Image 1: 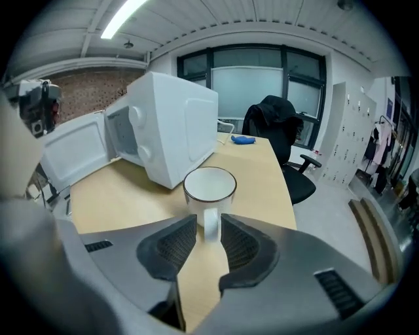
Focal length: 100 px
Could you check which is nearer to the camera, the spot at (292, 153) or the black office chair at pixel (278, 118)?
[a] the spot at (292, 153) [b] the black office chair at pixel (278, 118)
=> [b] the black office chair at pixel (278, 118)
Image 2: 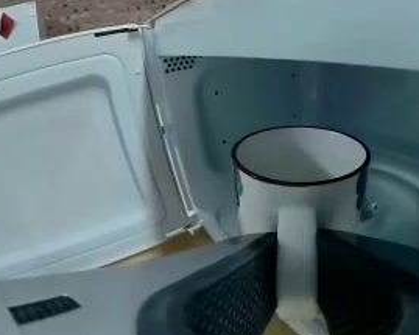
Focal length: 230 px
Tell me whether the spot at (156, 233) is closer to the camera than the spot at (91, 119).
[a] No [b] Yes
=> [a] No
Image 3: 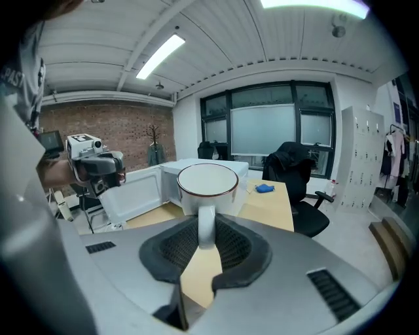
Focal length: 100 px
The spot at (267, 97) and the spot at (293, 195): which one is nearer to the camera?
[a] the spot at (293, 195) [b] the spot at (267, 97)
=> [a] the spot at (293, 195)
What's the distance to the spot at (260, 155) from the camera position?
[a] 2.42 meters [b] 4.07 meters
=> [a] 2.42 meters
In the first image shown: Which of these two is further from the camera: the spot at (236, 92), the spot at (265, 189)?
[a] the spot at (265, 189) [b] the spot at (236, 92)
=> [b] the spot at (236, 92)
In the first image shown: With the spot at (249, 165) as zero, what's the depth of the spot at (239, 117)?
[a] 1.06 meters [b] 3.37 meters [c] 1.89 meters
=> [c] 1.89 meters
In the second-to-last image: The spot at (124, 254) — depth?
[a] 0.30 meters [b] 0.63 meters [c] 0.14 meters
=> [a] 0.30 meters
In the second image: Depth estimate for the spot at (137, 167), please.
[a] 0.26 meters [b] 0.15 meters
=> [a] 0.26 meters
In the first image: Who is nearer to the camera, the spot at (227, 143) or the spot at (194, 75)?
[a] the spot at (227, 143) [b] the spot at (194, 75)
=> [a] the spot at (227, 143)
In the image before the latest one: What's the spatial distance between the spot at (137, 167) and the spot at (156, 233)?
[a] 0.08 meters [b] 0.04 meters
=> [a] 0.08 meters
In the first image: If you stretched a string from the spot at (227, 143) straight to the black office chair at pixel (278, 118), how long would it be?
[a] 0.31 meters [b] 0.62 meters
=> [b] 0.62 meters
